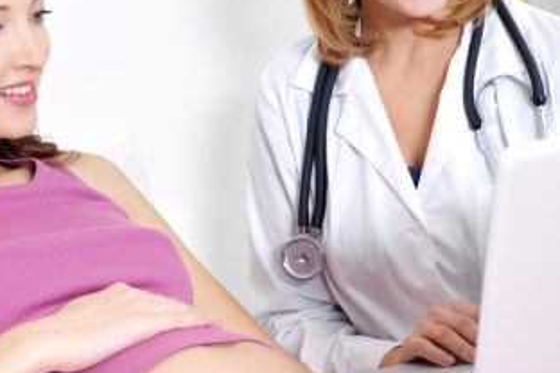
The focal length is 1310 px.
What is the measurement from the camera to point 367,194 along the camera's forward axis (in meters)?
1.66

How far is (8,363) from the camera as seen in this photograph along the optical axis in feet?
3.89

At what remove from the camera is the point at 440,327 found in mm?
1433

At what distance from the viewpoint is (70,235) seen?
55.9 inches

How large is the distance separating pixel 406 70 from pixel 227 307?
0.40 metres

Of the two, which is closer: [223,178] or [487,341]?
[487,341]

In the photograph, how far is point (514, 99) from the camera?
5.29 ft

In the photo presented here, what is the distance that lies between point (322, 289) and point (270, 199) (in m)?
0.14

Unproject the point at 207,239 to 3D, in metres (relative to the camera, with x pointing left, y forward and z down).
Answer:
(0.11, 1.94, 0.08)

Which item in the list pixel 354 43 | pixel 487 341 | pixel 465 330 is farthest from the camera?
pixel 354 43

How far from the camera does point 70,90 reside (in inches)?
67.8

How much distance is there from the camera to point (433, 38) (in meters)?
1.69

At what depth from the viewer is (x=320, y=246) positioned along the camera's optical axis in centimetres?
166

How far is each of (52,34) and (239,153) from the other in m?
0.38

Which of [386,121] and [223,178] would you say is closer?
[386,121]

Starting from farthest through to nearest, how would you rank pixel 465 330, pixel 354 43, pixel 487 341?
pixel 354 43 → pixel 465 330 → pixel 487 341

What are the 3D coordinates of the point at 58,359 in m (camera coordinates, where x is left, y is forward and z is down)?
(0.21, 1.22, 0.16)

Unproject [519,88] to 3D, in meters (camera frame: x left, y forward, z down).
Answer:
(-0.30, 1.61, -0.12)

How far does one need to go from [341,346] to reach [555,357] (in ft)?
1.70

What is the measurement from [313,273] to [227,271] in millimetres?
349

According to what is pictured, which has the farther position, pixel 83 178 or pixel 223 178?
pixel 223 178

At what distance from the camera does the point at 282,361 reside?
56.5 inches

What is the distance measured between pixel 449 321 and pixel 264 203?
40 centimetres
